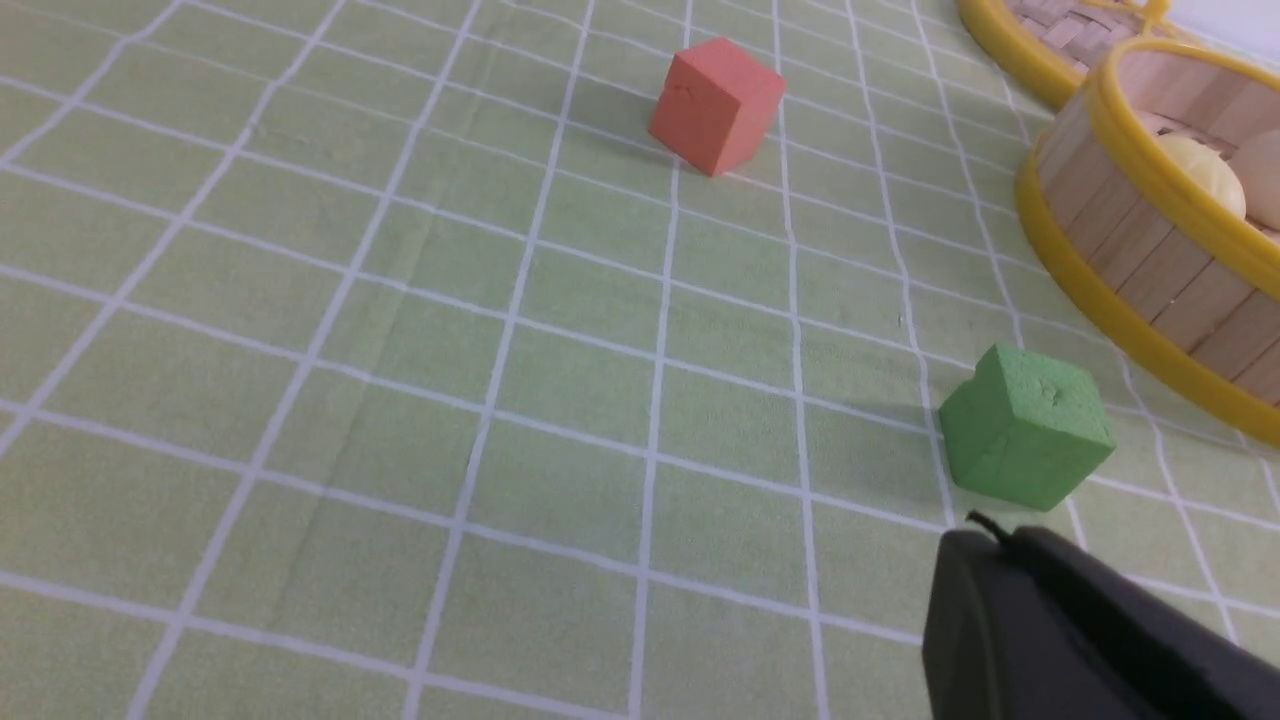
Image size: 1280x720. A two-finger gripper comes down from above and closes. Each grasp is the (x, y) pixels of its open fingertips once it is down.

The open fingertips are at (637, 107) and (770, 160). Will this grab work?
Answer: Yes

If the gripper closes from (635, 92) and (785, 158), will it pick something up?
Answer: Yes

